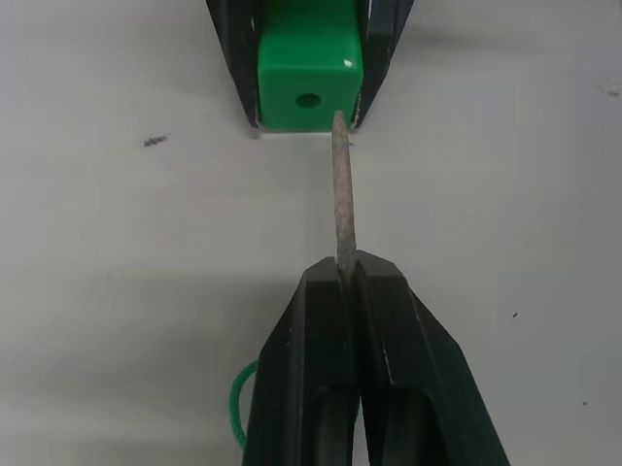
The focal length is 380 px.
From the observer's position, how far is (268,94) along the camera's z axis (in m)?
0.10

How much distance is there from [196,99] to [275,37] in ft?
0.13

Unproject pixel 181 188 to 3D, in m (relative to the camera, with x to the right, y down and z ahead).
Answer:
(-0.040, -0.013, 0.116)

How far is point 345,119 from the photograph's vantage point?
0.378 feet

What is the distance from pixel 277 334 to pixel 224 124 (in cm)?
7.9

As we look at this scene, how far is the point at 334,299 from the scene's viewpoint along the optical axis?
0.07m

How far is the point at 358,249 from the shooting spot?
4.25 inches

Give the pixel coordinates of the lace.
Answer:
(342, 194)

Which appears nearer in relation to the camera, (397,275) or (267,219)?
(397,275)

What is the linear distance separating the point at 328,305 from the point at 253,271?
4.3cm

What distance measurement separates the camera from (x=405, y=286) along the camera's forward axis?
0.07m

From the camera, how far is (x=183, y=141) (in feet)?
0.40

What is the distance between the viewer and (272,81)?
0.10 metres

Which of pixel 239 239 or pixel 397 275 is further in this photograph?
pixel 239 239

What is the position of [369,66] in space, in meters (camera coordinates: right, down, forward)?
(0.016, -0.046, 0.106)

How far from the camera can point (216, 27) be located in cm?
10.4

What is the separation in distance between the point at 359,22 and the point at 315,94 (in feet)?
0.07

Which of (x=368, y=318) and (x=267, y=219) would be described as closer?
(x=368, y=318)
